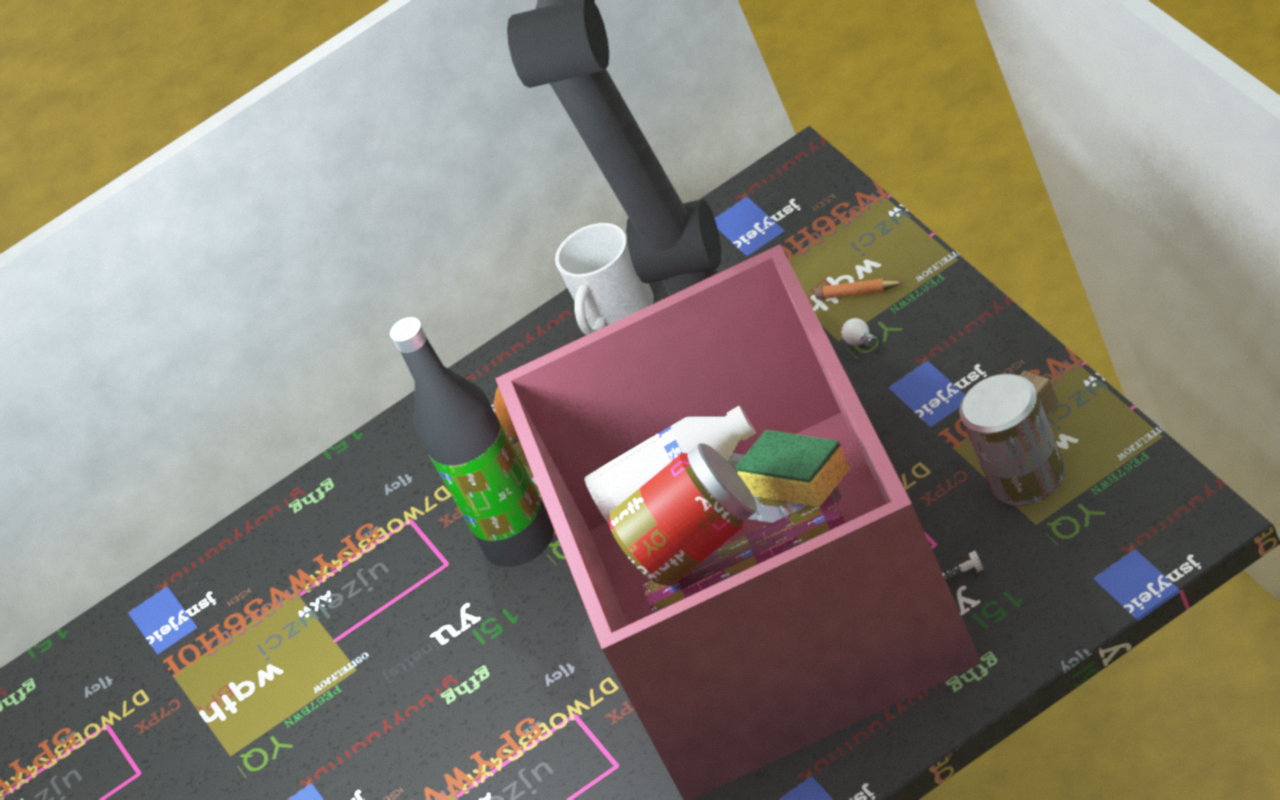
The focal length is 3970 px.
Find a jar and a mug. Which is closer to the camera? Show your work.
Jar: pixel (682, 514), depth ≈ 354.7 cm
Mug: pixel (601, 276), depth ≈ 406.4 cm
Comparison: 354.7 < 406.4
Closer: jar
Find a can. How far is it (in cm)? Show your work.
Location: (1012, 439)
Endpoints: (987, 378), (1037, 501)
Size in pixels = sqrt((1037 - 987)^2 + (501 - 378)^2) = 133 px
Actual size ≈ 12.7 cm
Distance from the camera = focal length * actual size / size in pixels = 3970 * 12.7 / 133 = 379.1 cm
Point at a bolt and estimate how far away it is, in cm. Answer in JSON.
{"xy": [965, 566], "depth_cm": 369.4}
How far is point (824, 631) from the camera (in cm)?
354.3
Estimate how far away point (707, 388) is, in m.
3.847
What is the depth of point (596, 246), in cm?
413.3
